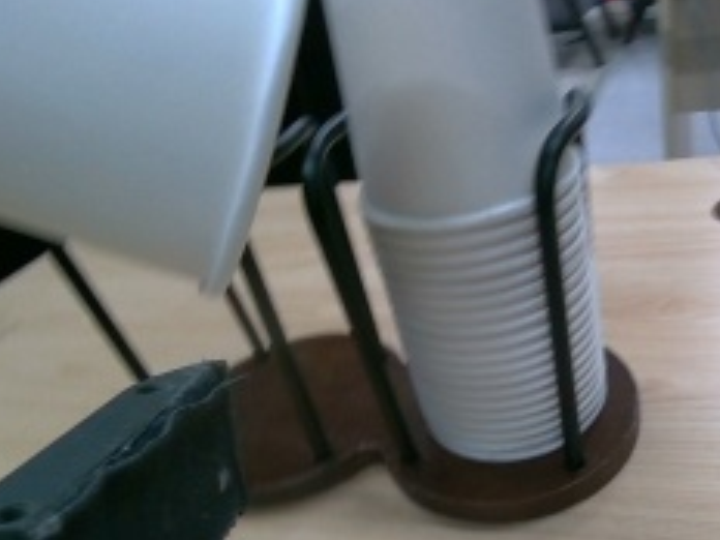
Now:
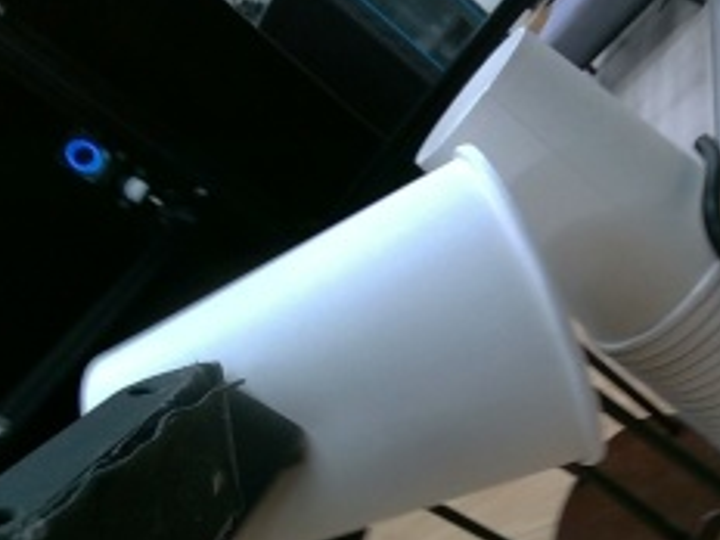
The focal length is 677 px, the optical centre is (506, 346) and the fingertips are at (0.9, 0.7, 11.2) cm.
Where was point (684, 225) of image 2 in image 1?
[520, 147]
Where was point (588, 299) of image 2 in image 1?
[387, 153]
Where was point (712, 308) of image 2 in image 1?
[498, 238]
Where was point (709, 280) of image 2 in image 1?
[513, 209]
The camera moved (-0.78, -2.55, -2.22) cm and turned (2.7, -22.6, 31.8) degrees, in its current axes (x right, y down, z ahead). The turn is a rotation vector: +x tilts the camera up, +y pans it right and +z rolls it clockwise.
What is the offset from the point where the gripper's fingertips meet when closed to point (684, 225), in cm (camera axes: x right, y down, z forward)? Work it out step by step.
Same point in image 1: (520, 147)
Lens distortion: small
Without the rotation = (520, 147) rotated by (-2.7, 22.6, -31.8) degrees = (679, 119)
Shift in y = 119 - 225 = -106 px
Pixels from centre = 119 - 346 = -227 px
Depth = (focal length * move down - pixels from centre * move ahead) / shift = (677 * (-2.55) - (-227) * (-2.22)) / (-106) = (-1726.35 - 503.94) / (-106) = -2230.29 / (-106) = 21.0 cm
Right of the camera = (x - centre x) * depth / focal length = (684 - 506) * 21.0 / 677 = 5.5 cm
Down from the camera = (y - centre y) * depth / focal length = (225 - 346) * 21.0 / 677 = -3.8 cm
From the fingertips = (right, down, depth) - fingertips = (5.5, -3.8, 21.0) - (0.9, 0.7, 11.2) = (4.6, -4.5, 9.8) cm
Would closing now pinch that exact spot? no
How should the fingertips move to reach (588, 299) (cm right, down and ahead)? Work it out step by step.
Same point in image 1: (387, 153)
Lens distortion: small
Without the rotation = (387, 153) rotated by (-2.7, 22.6, -31.8) degrees = (570, 206)
Shift in y = 206 - 299 = -93 px
Pixels from centre = 206 - 346 = -140 px
Depth = (focal length * move down - pixels from centre * move ahead) / shift = (677 * (-2.55) - (-140) * (-2.22)) / (-93) = (-1726.35 - 310.8) / (-93) = -2037.15 / (-93) = 21.9 cm
Right of the camera = (x - centre x) * depth / focal length = (588 - 506) * 21.9 / 677 = 2.7 cm
Down from the camera = (y - centre y) * depth / focal length = (299 - 346) * 21.9 / 677 = -1.5 cm
From the fingertips = (right, down, depth) - fingertips = (2.7, -1.5, 21.9) - (0.9, 0.7, 11.2) = (1.8, -2.2, 10.7) cm
Would closing now pinch that exact spot? no
